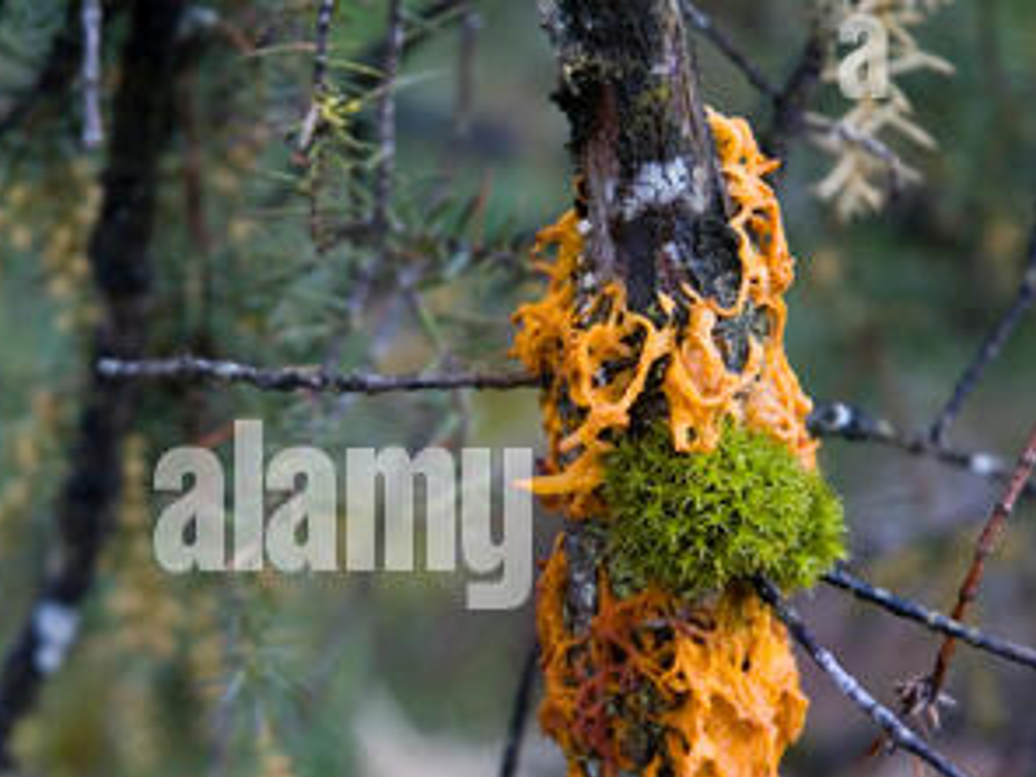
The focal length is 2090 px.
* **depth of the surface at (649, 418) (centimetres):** 26.4
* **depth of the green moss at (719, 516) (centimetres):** 25.7
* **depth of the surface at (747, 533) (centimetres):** 25.8
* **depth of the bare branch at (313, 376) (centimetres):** 28.2
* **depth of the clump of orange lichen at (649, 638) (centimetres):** 26.7
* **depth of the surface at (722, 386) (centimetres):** 26.0
